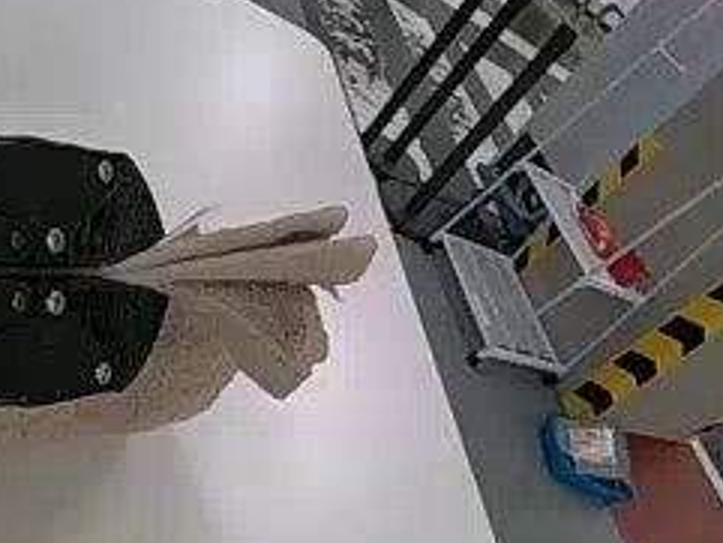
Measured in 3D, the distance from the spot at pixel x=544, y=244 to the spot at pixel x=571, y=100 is 63.4 centimeters.
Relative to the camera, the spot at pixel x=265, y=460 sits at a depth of 39.9 centimeters.
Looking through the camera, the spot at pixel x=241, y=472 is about 38.3 centimeters away.
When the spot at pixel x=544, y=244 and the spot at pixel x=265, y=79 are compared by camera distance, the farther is the spot at pixel x=544, y=244.
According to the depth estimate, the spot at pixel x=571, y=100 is 265.4 centimeters from the camera.
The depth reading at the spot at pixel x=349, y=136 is 75.2 centimeters.
